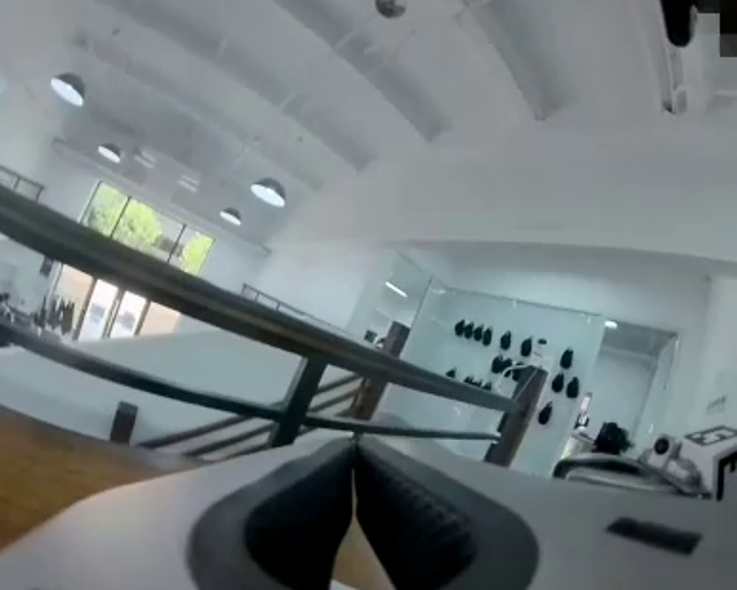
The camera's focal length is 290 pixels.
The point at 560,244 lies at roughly 1.9m from the camera.
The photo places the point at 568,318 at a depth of 3.3m.
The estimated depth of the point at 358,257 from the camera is 4.1m.
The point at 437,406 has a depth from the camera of 4.1m.
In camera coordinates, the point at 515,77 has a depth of 2.0m.
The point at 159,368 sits 1.6m from the camera.
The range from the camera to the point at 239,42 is 2.7m.
